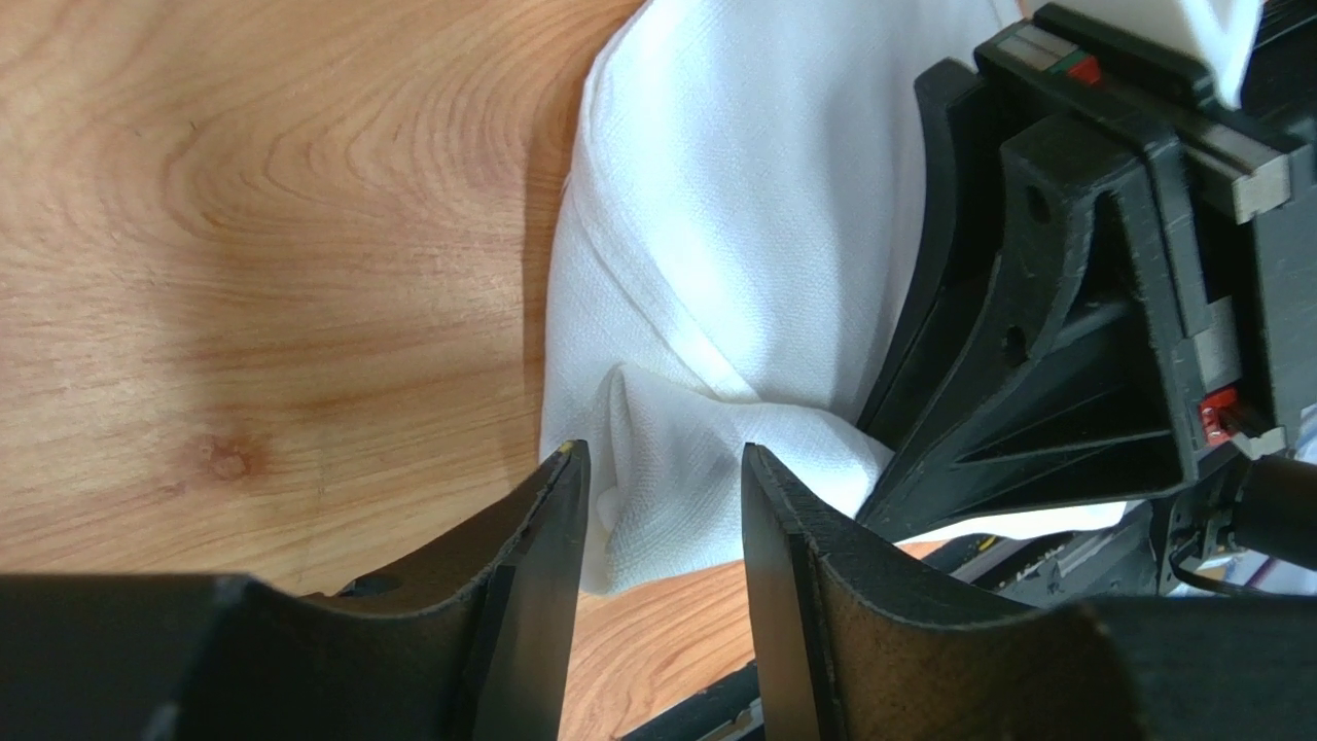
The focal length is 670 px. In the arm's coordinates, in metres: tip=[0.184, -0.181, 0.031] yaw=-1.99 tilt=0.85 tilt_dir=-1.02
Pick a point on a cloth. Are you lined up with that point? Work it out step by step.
Cloth: pixel (743, 217)
Going straight down, the gripper lands at: (654, 456)
Gap right in the image ≈ 0.036 m
Gap up in the image ≈ 0.054 m
Image right, in the arm's axes = (cos(yaw), sin(yaw)) = (cos(-1.99), sin(-1.99)) = (-0.407, -0.913)
Image up, in the arm's axes = (-sin(yaw), cos(yaw)) = (0.913, -0.407)
Move = gap right × image right + gap up × image up = 0.036 × (-0.407, -0.913) + 0.054 × (0.913, -0.407) = (0.035, -0.055) m
Goal = tip + move = (0.184, -0.181) + (0.035, -0.055) = (0.219, -0.236) m
Distance to move = √(0.035² + (-0.055)²) = 0.065 m
Lined up (within 0.02 m)? 0.065 ≥ 0.02, so no
